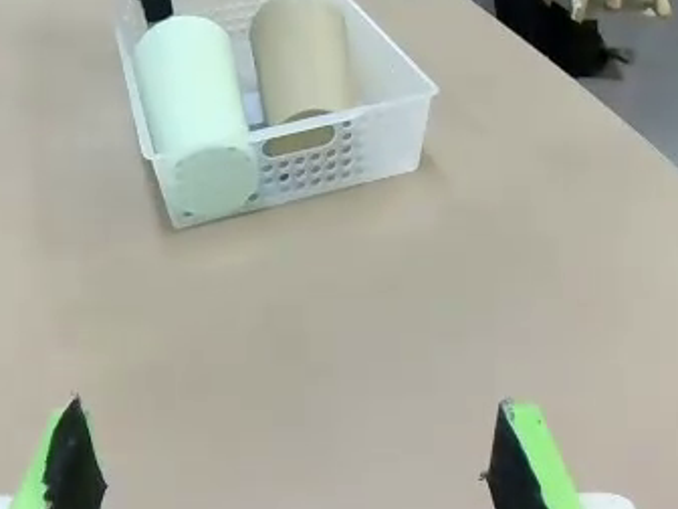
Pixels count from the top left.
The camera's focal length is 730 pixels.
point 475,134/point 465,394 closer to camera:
point 465,394
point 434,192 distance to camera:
539 mm
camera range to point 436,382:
410 mm
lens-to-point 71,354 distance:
430 mm
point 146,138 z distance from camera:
475 mm
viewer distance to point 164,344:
436 mm
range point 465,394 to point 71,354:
238 mm
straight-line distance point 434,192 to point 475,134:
91 mm
